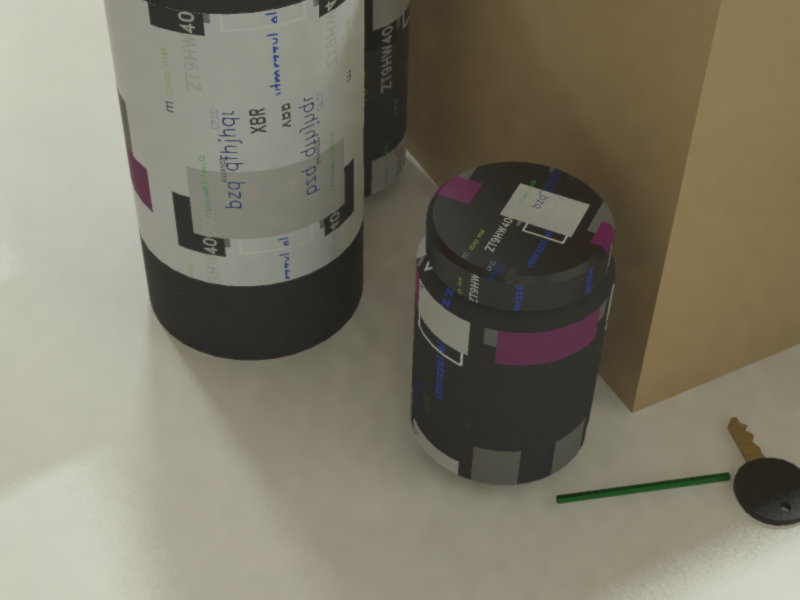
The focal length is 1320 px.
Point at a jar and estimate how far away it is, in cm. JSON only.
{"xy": [510, 320], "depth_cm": 41.2}
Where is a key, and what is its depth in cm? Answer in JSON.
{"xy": [765, 482], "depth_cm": 47.2}
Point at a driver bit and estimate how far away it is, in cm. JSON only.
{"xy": [643, 488], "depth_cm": 46.9}
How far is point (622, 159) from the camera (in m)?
0.448
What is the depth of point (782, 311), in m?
0.503
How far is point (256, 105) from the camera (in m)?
0.431
